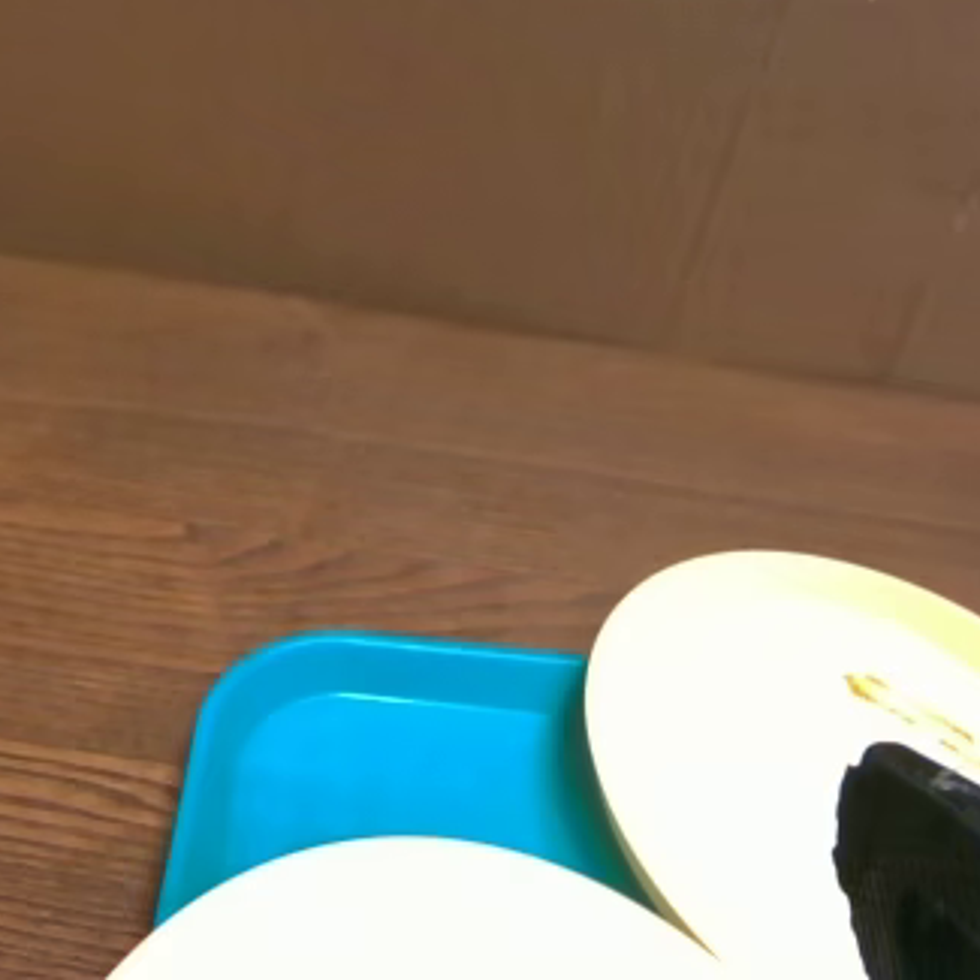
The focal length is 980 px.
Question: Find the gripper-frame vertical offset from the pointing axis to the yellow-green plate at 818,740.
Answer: 6.1in down

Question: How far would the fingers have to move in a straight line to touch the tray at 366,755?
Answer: approx 8.8in

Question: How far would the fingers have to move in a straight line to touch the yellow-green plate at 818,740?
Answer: approx 10.8in

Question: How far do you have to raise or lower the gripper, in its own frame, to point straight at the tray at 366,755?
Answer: 6.0in down

